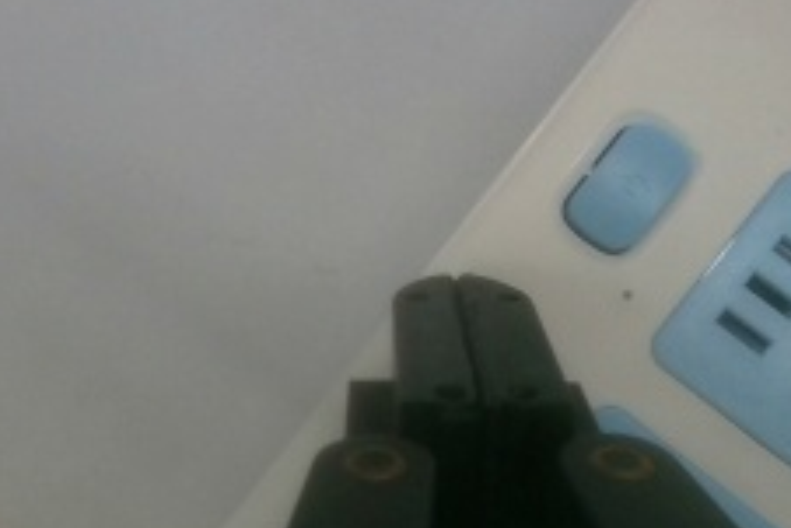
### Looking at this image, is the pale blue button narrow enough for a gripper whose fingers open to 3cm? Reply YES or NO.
YES

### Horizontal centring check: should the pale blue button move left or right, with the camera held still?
left

